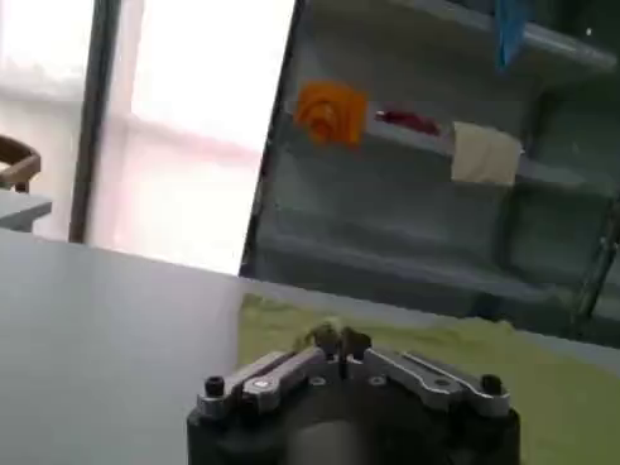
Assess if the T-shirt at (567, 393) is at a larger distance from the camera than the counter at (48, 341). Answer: yep
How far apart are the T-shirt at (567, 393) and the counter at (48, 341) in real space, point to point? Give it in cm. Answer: It comes to 55 cm.
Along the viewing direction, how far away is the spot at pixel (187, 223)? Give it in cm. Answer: Maybe 170 cm.
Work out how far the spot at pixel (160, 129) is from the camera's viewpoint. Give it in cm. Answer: Estimated at 163 cm.
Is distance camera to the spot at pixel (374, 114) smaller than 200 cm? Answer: yep
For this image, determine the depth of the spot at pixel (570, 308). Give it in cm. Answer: It's 120 cm away.
